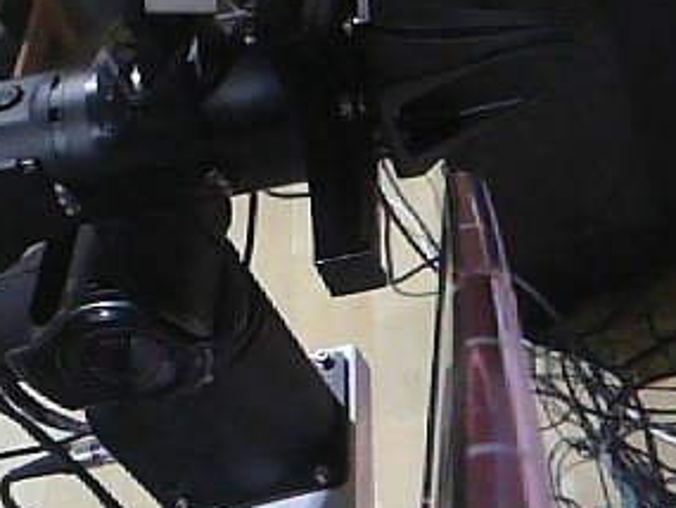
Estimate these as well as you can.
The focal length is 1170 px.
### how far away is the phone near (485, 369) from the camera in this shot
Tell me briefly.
11.9 centimetres or so.

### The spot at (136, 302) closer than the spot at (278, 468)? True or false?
true

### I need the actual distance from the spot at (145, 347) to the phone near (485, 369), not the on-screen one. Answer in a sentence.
It comes to 29.8 centimetres.

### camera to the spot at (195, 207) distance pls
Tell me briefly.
42.2 centimetres, roughly.

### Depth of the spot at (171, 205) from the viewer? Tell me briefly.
41.8 centimetres from the camera.

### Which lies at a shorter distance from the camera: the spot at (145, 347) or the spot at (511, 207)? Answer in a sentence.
The spot at (145, 347) is closer.

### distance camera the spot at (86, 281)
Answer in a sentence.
It's about 40.9 centimetres away.

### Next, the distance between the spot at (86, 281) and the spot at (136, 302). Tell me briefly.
Best guess: 2.1 centimetres.

